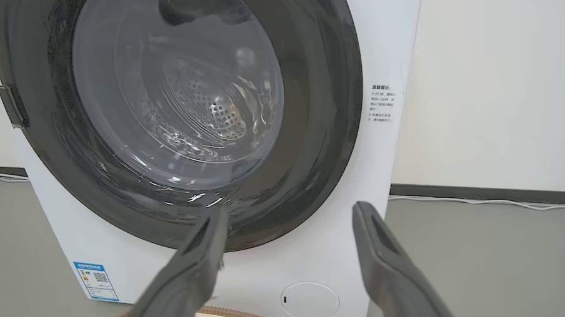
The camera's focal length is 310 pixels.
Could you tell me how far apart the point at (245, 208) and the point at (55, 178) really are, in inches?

12.9

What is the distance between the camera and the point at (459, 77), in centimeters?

83.8

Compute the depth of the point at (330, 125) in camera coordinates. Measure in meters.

0.399

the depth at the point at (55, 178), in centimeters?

50.9

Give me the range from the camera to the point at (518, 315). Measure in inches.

22.9

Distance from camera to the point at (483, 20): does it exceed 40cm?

Yes

